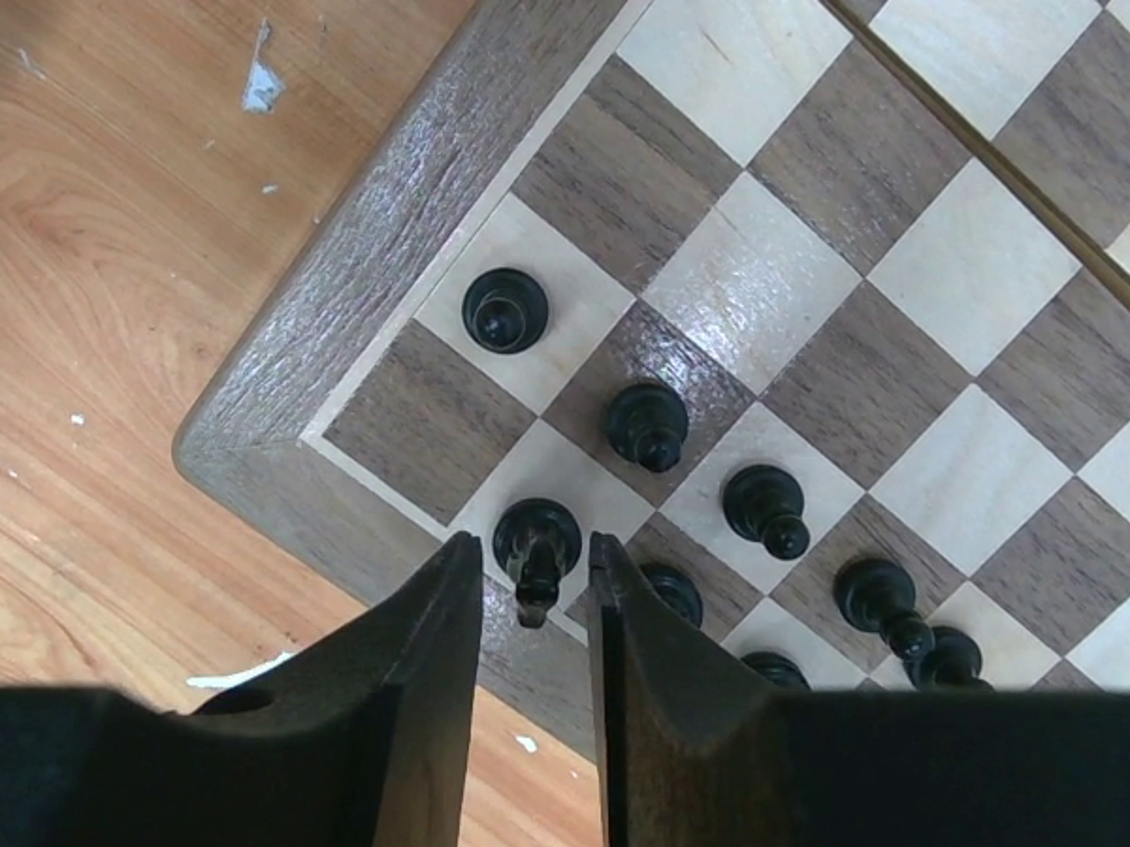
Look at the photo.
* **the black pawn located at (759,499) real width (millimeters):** 18
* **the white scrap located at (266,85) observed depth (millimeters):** 166
